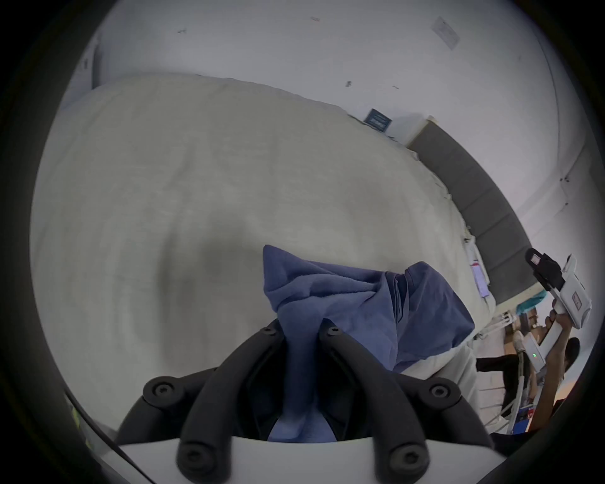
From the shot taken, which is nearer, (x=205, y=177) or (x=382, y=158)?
(x=205, y=177)

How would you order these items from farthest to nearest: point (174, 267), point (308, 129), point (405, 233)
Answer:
point (308, 129) > point (405, 233) > point (174, 267)

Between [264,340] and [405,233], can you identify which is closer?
[264,340]

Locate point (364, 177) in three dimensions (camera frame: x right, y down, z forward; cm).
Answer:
(15.7, -16.8, 42.2)

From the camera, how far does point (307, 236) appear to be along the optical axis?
0.827 ft

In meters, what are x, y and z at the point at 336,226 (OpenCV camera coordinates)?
(0.055, -0.026, 0.287)

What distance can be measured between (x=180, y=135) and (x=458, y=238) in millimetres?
946

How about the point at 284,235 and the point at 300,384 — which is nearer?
the point at 300,384

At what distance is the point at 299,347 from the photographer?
0.278 feet

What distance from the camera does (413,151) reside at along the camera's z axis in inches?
37.59

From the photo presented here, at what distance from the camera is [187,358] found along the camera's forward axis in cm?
12.1

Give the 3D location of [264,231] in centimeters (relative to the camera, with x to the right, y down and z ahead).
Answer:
(-5.0, -1.4, 22.6)

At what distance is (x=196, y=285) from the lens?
0.160 m

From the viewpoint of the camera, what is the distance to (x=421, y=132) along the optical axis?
88.9 cm

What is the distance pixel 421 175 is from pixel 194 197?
0.927m

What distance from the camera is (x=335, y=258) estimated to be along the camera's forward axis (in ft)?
0.831

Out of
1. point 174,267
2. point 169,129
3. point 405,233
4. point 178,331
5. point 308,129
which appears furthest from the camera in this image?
point 308,129

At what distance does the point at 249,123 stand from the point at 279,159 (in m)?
0.149

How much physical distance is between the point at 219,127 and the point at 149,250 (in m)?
0.288

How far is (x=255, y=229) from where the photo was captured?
0.222 metres

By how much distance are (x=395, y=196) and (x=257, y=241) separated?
41.4cm

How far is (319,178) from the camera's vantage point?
33.5cm

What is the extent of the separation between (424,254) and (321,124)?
0.513 m
